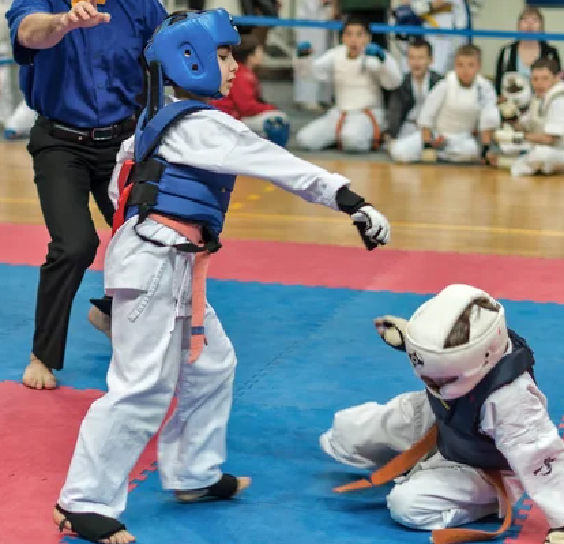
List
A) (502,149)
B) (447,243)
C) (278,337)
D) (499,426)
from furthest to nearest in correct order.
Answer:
1. (502,149)
2. (447,243)
3. (278,337)
4. (499,426)

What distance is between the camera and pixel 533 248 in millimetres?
8302

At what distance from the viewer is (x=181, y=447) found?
4483 mm

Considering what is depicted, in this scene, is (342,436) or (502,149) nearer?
(342,436)

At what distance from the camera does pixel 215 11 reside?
416 cm

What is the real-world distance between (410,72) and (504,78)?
2.97 feet

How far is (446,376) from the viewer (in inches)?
159

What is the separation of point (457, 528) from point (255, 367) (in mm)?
1877

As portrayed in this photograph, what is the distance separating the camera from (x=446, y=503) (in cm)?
428

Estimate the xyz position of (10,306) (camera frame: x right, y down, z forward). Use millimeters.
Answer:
(-1406, 176, 6945)

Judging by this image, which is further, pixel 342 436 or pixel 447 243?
pixel 447 243

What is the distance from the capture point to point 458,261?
26.0 ft

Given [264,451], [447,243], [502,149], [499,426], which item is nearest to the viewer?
[499,426]

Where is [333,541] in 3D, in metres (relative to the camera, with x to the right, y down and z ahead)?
(0.16, 0.84, 4.21)

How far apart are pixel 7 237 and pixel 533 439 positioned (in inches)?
203

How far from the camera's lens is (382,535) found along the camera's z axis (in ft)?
14.1

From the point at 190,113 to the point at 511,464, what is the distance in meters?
1.45

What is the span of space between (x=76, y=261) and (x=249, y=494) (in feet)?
4.87

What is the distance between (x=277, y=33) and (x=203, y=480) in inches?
436

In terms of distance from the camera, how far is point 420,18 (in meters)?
12.4

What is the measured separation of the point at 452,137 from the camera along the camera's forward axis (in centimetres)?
1143

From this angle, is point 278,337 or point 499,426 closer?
point 499,426

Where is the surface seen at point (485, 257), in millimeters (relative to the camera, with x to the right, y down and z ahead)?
(1222, -90, 8032)
